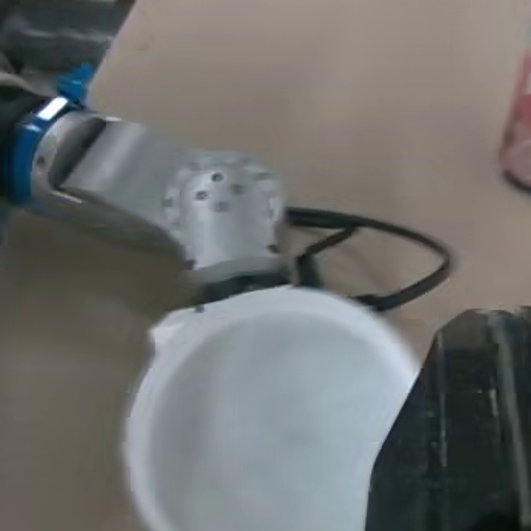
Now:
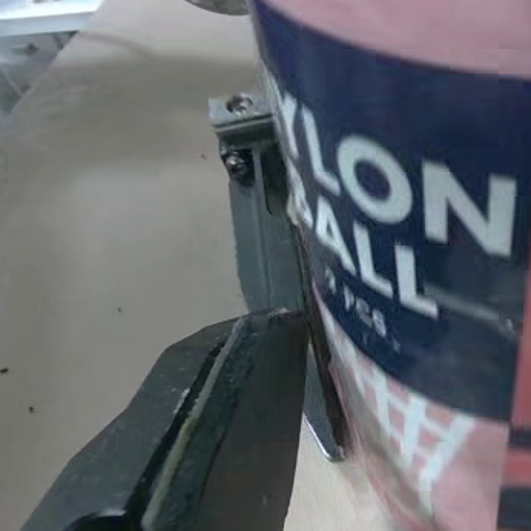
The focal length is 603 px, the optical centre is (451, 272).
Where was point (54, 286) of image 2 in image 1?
[30, 420]
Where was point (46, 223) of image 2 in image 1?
[26, 362]
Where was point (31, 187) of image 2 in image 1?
[16, 324]
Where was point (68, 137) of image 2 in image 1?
[41, 273]
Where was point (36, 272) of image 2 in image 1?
[19, 407]
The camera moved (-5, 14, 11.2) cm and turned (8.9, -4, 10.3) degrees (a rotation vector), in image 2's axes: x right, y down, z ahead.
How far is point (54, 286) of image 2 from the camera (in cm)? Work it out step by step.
Match in image 1: (30, 420)
Lens distortion: too large to triangulate
Depth ≈ 16.0 cm
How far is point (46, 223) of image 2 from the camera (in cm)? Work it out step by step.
Match in image 1: (26, 362)
Lens distortion: too large to triangulate
Depth ≈ 18.1 cm
